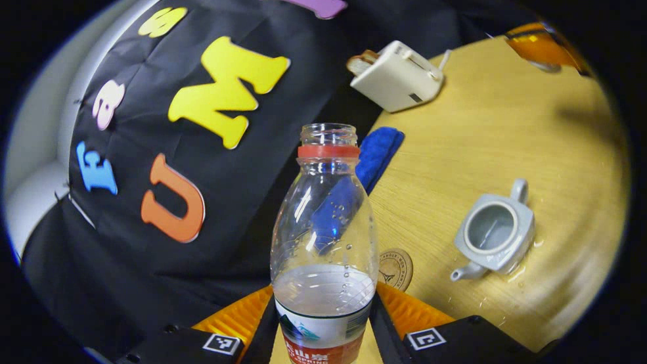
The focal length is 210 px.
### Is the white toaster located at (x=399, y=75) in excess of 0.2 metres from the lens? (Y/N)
Y

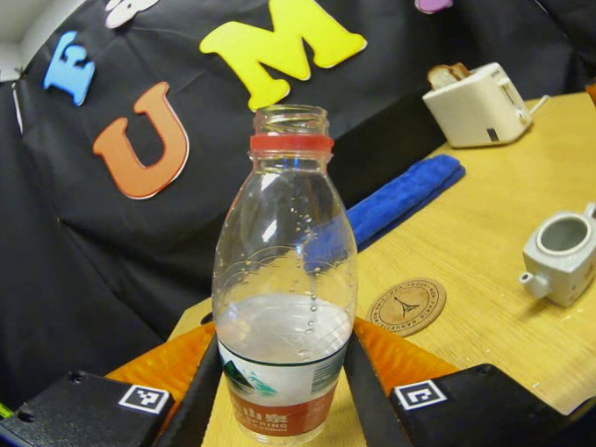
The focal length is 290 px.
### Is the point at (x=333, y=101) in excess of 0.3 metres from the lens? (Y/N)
Y

